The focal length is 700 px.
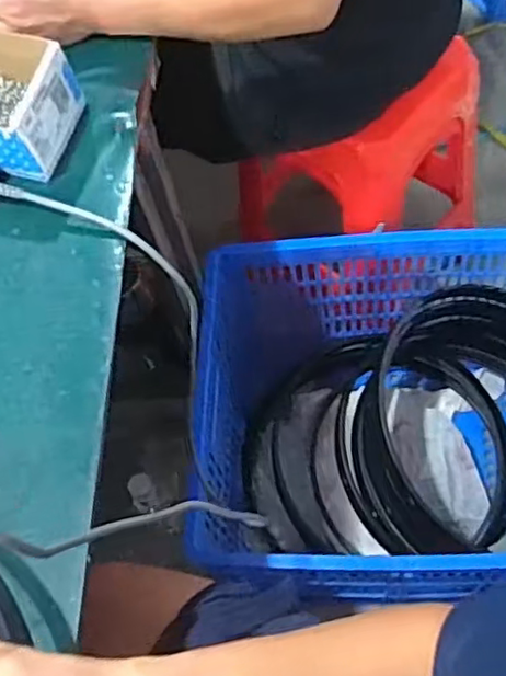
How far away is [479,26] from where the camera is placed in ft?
5.72

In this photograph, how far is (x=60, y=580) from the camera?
1.666 ft

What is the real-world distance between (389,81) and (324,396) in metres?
0.54

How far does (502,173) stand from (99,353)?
131.6cm

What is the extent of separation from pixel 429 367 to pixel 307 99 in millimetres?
575

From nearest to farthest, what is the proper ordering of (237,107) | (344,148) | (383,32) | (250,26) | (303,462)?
(250,26)
(383,32)
(237,107)
(344,148)
(303,462)

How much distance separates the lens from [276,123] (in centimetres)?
91.5

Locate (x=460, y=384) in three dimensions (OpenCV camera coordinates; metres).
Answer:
(0.385, 0.086, 1.261)

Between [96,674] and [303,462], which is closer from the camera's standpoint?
[96,674]

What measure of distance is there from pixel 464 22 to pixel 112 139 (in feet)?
4.51

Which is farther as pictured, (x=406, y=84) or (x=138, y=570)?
(x=406, y=84)

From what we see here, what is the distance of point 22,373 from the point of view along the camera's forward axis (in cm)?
60.0

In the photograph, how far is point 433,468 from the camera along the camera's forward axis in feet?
3.78

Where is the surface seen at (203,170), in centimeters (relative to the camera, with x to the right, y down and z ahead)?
(-8.8, -30.9, 135.9)

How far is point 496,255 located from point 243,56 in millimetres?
461

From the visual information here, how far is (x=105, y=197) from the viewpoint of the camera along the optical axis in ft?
2.24

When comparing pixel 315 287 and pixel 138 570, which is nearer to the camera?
pixel 138 570

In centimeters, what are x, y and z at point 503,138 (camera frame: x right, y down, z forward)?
(57.7, -45.3, 160.1)

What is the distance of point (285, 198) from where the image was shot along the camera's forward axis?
1.27m

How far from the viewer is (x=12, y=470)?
22.09 inches

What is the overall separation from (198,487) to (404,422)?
471mm

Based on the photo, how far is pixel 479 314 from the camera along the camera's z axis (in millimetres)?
1163

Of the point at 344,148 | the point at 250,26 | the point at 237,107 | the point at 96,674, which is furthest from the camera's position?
the point at 344,148
